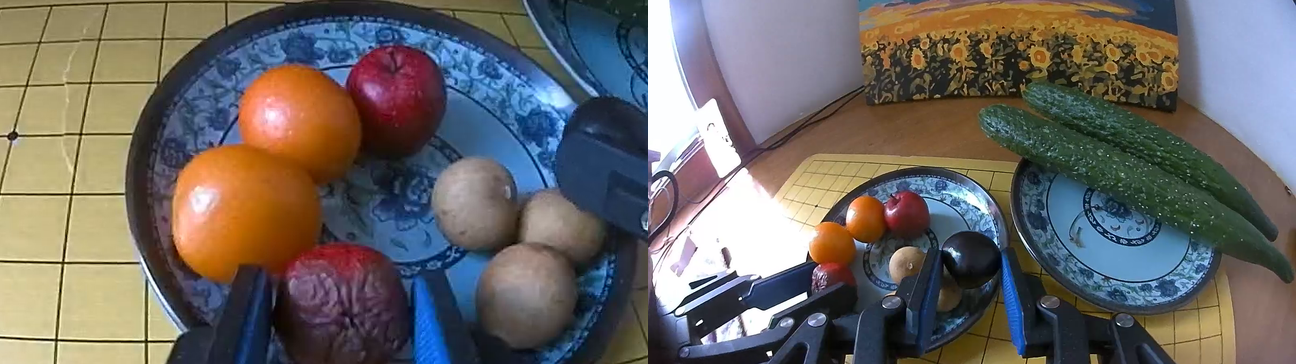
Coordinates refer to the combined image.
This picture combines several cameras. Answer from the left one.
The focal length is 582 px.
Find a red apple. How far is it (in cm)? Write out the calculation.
Location: (396, 100)
Edges: (383, 45), (415, 155)
Span in pixels = √((415 - 383)² + (155 - 45)²) = 115 px
Actual span ≈ 3.3 cm
Depth = focal length · actual span / span in pixels = 582 · 3.3 / 115 = 16.7 cm
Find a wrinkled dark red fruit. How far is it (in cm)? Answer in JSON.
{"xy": [341, 324], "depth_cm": 11.0}
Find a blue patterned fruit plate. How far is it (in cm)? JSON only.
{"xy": [511, 86], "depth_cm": 19.9}
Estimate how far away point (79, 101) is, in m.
0.178
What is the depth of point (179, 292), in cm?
12.8
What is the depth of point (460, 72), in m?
0.203
